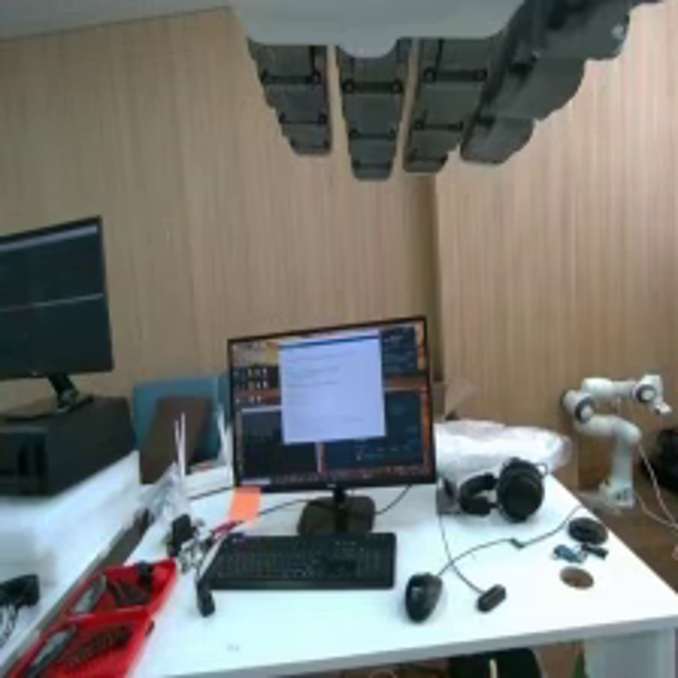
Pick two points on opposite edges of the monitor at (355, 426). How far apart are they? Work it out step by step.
Physical span ≈ 52.2 cm
Edges: (235, 433), (432, 422)
Span in pixels = √((432 - 235)² + (433 - 422)²) = 197 px
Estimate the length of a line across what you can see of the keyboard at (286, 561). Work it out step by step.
Physical span ≈ 43.0 cm
Edges: (213, 561), (394, 561)
Span in pixels = 394 - 213 = 181 px
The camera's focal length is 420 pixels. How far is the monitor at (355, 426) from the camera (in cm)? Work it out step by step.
Depth = focal length × physical span / span in pixels = 420 × 52.2 / 197 = 111.3 cm
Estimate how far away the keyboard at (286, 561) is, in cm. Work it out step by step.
Depth = focal length × physical span / span in pixels = 420 × 43.0 / 181 = 99.8 cm
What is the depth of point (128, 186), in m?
2.738
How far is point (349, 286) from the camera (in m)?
2.719
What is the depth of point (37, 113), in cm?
272.8
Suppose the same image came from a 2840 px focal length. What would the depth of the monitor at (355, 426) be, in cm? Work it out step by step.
Depth = focal length × physical span / span in pixels = 2840 × 52.2 / 197 = 752.5 cm
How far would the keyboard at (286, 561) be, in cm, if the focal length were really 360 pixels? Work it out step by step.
Depth = focal length × physical span / span in pixels = 360 × 43.0 / 181 = 85.5 cm
